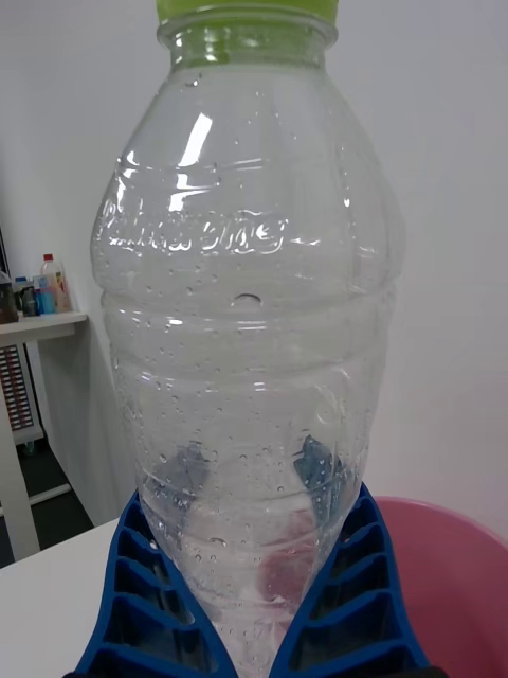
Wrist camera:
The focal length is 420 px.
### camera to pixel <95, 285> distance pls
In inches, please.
46.9in

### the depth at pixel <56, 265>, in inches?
59.8in

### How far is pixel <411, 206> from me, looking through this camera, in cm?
34.8cm

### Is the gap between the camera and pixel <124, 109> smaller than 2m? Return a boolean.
true

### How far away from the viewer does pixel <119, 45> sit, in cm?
76.8cm

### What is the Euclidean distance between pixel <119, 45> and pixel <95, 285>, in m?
0.611m

